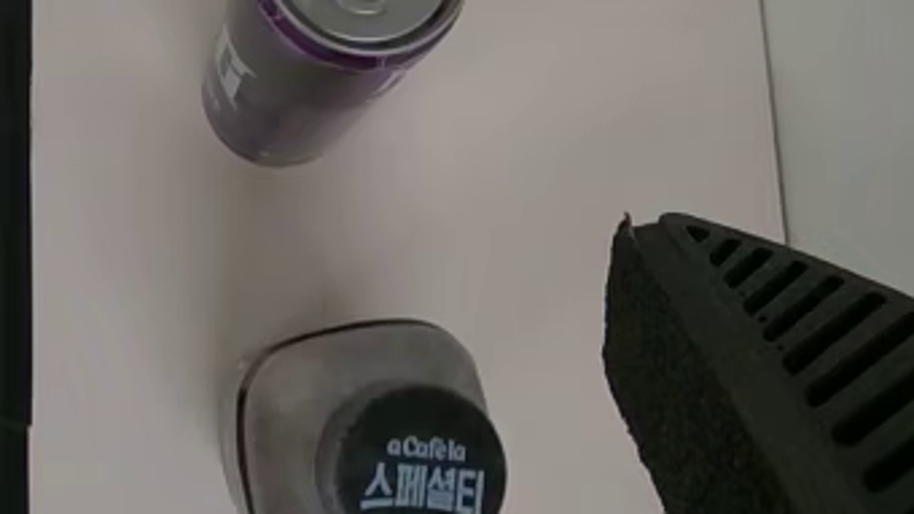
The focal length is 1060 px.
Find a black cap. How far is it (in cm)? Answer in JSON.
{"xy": [420, 466], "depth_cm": 22.7}
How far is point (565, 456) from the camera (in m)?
0.40
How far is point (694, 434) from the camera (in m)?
0.09
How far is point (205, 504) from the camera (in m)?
0.38
